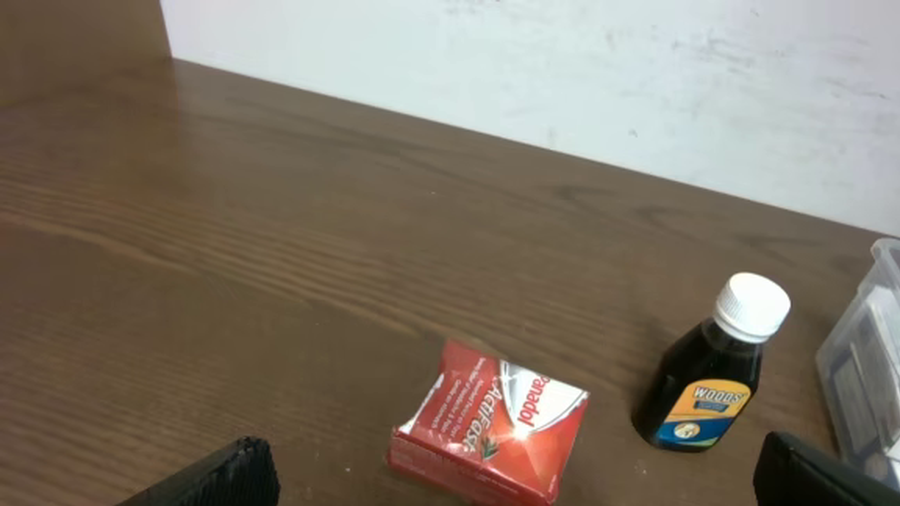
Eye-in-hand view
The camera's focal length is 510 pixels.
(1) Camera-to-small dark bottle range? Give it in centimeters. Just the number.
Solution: 26.2
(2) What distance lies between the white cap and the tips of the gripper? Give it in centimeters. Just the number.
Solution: 18.1
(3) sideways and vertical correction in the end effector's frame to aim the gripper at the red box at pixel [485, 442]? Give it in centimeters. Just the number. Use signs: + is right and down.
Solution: [-0.8, +10.3]
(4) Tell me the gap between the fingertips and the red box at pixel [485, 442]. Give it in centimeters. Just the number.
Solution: 15.3
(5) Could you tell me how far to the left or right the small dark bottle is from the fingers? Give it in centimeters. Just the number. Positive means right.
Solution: +10.4
